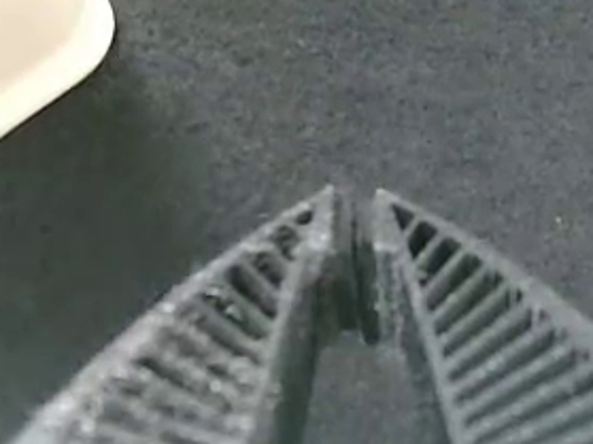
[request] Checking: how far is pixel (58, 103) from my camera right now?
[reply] Roughly 20.9 cm
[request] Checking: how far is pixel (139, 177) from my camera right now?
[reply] Roughly 20.1 cm
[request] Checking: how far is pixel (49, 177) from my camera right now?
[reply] Roughly 20.1 cm
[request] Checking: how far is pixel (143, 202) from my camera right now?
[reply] Roughly 19.9 cm
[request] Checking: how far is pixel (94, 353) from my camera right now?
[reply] Roughly 18.5 cm
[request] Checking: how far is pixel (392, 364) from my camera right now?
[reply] Roughly 18.1 cm
